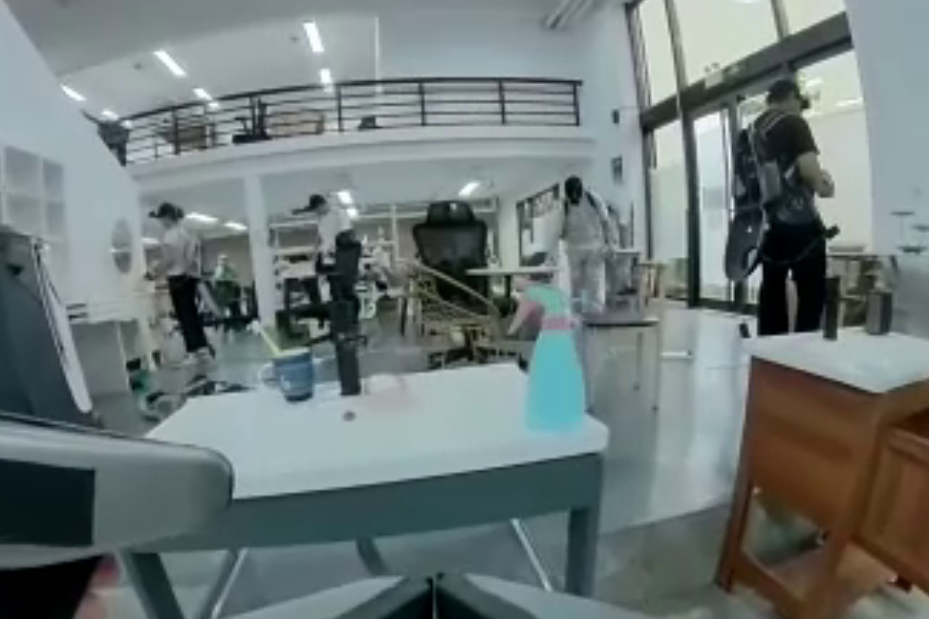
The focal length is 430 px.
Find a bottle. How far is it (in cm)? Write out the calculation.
Pixel: (554, 376)
Opposite edges: (554, 288), (554, 431)
Span in the image = 431 - 288 = 143 px
Real span ≈ 18.8 cm
Depth = focal length * real span / span in the image = 430 * 18.8 / 143 = 56.5 cm
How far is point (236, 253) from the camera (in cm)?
620.2
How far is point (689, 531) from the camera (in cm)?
109.1
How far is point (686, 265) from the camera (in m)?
4.883
